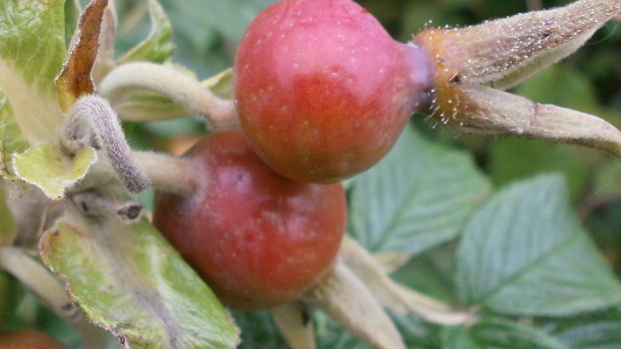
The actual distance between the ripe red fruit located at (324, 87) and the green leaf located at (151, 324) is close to 3.4cm.
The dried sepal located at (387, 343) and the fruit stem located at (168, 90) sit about 4.7cm from each other.
